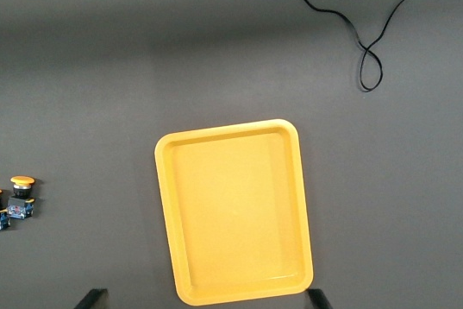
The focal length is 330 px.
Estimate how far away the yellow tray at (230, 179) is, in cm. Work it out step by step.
Physical span: about 33.2 cm
Opposite edges: (224, 127), (246, 299)
Span in the image = sqrt((246 - 224)^2 + (299 - 127)^2) = 173 px
Distance = focal length * physical span / span in the image = 330 * 33.2 / 173 = 63.3 cm
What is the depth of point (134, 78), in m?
0.632
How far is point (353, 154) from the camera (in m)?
0.637
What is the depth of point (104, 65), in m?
0.631
